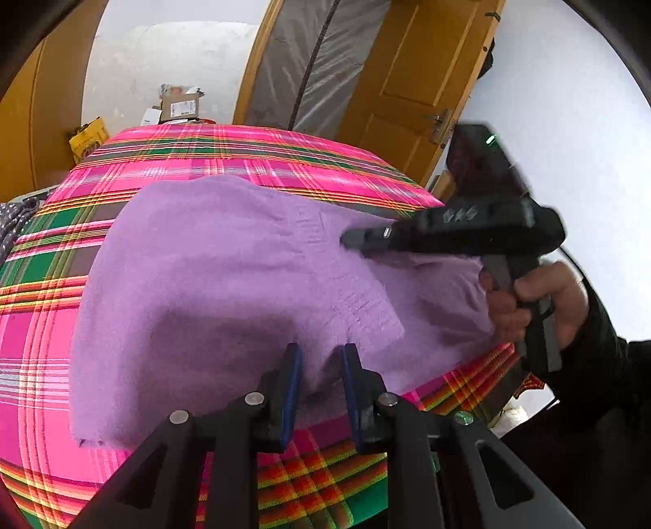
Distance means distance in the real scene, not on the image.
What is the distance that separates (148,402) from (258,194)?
0.17 meters

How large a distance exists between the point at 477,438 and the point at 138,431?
5.09 inches

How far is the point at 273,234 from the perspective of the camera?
0.17m

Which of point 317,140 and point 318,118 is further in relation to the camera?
point 318,118

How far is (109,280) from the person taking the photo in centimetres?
10.5

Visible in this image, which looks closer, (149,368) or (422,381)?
(149,368)

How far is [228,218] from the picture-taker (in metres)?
0.17

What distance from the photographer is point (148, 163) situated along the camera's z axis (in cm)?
26.6

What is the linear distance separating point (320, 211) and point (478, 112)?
1375 millimetres

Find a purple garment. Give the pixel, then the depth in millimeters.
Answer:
(228, 277), 136 millimeters

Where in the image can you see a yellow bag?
[88, 138]

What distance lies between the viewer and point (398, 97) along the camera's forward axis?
1.05 m

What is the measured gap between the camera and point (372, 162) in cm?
61.3

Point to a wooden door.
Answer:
(415, 73)

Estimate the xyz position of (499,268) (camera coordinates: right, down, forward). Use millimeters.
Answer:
(127, -12, 146)

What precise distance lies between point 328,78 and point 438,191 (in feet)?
3.76

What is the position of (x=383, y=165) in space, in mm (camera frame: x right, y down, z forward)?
(172, -338, 633)

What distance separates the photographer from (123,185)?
0.21 m

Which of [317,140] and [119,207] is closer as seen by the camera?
[119,207]

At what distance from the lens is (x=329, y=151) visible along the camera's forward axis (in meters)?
0.55
